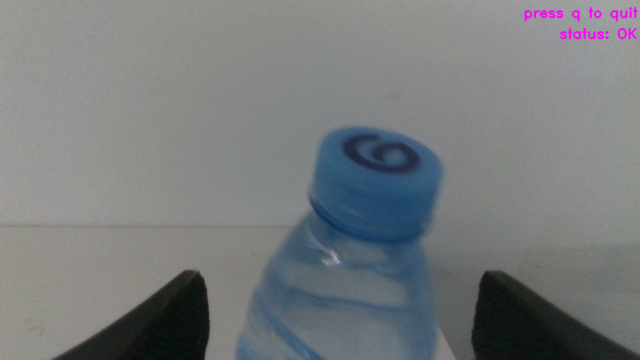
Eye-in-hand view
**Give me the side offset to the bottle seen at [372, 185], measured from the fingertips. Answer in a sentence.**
The left/right displacement of the bottle seen at [372, 185] relative to the tool tip is 3.2 centimetres to the right.

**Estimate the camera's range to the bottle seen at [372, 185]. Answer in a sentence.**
Measured from the camera, the bottle seen at [372, 185] is 34.2 centimetres away.

